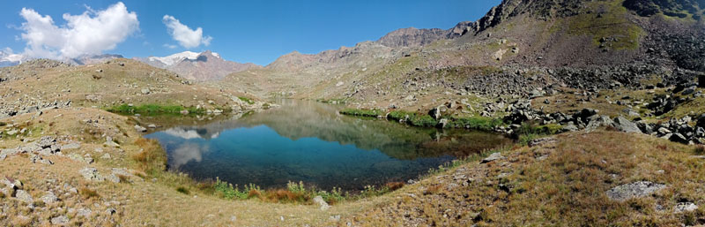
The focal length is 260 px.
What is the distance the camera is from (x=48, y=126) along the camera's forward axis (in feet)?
98.7

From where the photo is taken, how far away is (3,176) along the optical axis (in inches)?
462

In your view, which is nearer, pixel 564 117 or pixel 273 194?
pixel 273 194

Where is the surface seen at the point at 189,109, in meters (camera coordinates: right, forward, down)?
(-48.64, 76.12, -1.31)

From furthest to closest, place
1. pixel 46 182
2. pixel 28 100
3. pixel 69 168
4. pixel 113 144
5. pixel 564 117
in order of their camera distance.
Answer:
1. pixel 28 100
2. pixel 564 117
3. pixel 113 144
4. pixel 69 168
5. pixel 46 182

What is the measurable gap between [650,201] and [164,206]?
76.7ft

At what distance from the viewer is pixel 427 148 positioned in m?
36.4

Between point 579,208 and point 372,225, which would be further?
point 372,225

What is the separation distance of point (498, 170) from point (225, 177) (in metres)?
24.1

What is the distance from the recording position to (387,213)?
15344 millimetres

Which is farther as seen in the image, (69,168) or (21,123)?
(21,123)

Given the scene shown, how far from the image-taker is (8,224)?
372 inches

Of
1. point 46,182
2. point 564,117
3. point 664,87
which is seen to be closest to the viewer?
point 46,182

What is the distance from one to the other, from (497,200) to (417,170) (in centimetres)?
1424

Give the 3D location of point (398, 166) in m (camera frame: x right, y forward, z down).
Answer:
(5.33, 29.45, 6.09)

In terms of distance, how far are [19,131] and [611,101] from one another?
3348 inches

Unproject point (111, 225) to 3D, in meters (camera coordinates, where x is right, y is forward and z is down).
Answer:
(-11.01, 11.69, 5.11)

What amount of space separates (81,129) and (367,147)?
36.1m

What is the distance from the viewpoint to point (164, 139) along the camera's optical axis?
3994 centimetres

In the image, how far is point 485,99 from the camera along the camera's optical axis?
66.4 m

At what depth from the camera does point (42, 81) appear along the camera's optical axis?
77.6 metres

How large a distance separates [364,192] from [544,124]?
32.7 m

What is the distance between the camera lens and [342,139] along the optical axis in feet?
150
